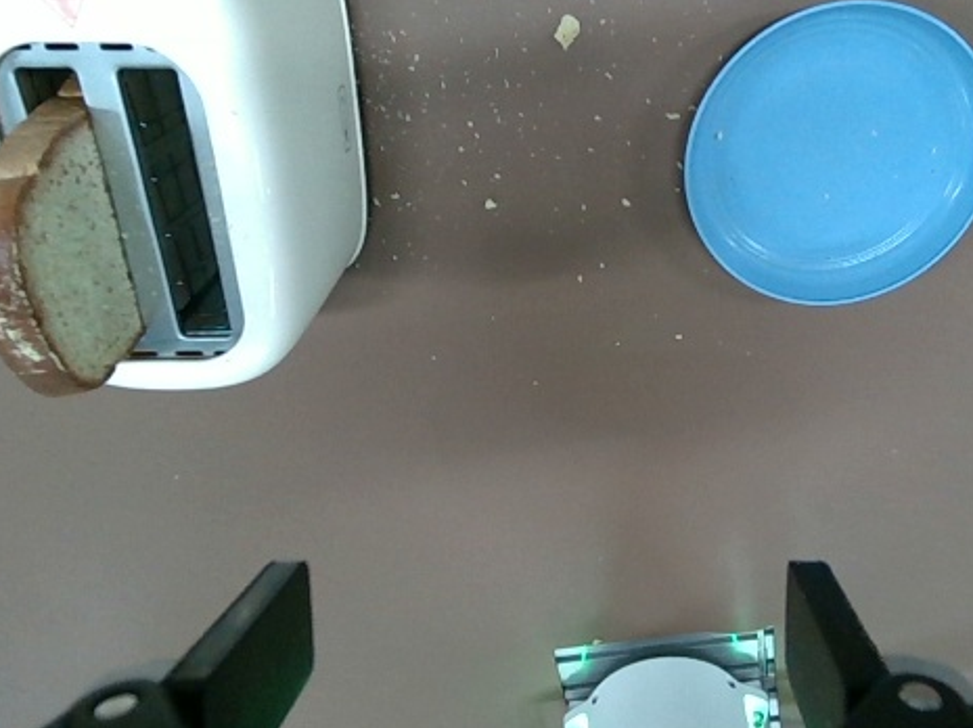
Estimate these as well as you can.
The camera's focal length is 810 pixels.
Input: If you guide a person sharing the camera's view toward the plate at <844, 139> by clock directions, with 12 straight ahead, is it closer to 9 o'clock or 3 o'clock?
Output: 3 o'clock.
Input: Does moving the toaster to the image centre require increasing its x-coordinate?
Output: Yes.
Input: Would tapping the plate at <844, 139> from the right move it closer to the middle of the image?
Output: Yes.
